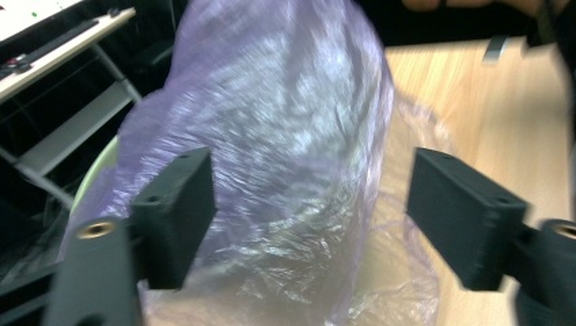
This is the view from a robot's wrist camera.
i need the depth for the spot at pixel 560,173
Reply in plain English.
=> Roughly 0.31 m from the viewpoint.
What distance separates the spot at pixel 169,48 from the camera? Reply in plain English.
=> Approximately 1.89 m.
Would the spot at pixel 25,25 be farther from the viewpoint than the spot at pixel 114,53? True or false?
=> False.
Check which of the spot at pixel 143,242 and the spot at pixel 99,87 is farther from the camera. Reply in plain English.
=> The spot at pixel 99,87 is farther.
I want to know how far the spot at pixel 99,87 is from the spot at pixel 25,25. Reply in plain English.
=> Just about 0.48 m.
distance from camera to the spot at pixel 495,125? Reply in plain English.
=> 0.37 m from the camera.
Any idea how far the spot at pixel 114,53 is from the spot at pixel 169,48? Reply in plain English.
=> That's roughly 0.42 m.
